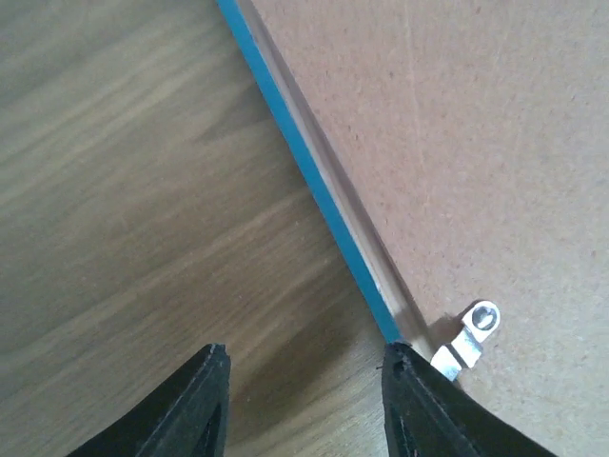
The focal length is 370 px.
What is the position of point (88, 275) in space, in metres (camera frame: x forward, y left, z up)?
(0.103, 0.060, -0.012)

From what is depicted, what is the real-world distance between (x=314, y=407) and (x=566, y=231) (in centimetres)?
9.9

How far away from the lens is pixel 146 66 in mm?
107

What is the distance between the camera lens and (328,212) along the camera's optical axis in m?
0.110

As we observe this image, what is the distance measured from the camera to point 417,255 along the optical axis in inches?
4.50

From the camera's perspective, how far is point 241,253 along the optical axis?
108 millimetres

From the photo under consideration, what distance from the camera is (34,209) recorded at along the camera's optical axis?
0.333 ft

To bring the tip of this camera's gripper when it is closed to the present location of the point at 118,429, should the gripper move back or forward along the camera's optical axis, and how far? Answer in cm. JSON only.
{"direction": "back", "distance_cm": 3.9}

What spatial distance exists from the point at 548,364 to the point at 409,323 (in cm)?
4.9

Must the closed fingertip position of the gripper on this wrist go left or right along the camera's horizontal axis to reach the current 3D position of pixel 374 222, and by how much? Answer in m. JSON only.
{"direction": "right", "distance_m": 0.021}

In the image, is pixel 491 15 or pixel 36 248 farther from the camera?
pixel 491 15

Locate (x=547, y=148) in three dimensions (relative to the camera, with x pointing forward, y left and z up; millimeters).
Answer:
(124, -82, 28)

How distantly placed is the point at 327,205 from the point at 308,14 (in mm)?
58

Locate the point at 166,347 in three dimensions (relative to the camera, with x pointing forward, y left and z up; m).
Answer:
(0.104, 0.038, -0.032)

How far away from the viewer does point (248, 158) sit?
4.30 inches

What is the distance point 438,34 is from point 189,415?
0.127 m

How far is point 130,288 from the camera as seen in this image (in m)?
0.104

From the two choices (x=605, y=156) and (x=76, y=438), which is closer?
(x=76, y=438)

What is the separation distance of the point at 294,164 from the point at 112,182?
0.170ft

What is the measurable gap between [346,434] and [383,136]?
90 millimetres

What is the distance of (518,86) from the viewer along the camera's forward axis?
0.123 metres

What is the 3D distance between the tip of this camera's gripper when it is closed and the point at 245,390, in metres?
0.024

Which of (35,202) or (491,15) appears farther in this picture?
(491,15)

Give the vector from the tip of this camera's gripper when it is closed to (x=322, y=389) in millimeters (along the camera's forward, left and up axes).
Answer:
(14, -5, -12)

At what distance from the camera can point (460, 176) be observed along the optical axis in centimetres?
11.8
